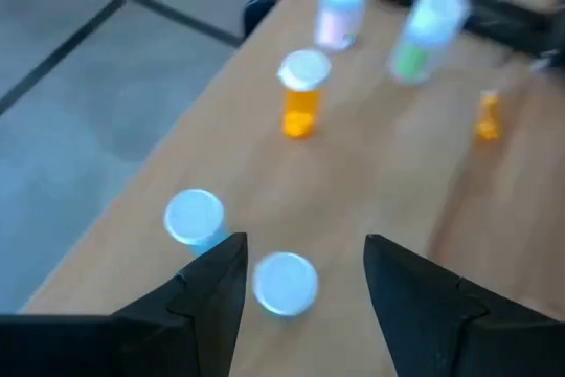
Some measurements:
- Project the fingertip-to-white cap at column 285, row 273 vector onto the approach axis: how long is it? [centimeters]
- 3.3 cm.
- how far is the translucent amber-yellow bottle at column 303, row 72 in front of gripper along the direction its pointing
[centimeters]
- 11.5 cm.
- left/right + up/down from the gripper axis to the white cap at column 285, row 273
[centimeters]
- Left 0.9 cm, down 3.1 cm.
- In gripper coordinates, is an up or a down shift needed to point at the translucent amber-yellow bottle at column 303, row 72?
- Up.
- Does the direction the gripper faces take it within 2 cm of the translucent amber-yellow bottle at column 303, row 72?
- No.
